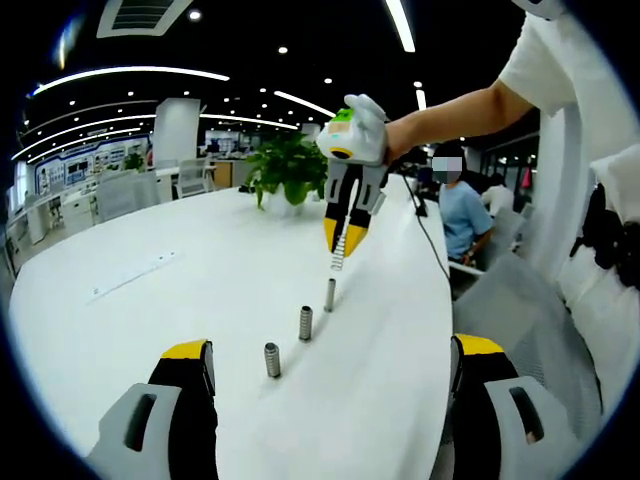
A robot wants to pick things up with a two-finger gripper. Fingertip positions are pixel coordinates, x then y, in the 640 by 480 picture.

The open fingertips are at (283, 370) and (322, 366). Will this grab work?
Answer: No

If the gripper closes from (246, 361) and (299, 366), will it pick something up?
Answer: Yes

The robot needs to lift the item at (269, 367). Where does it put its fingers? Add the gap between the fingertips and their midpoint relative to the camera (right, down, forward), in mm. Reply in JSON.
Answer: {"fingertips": [[253, 375], [291, 350]], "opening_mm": 55, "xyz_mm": [-60, 132, 200]}

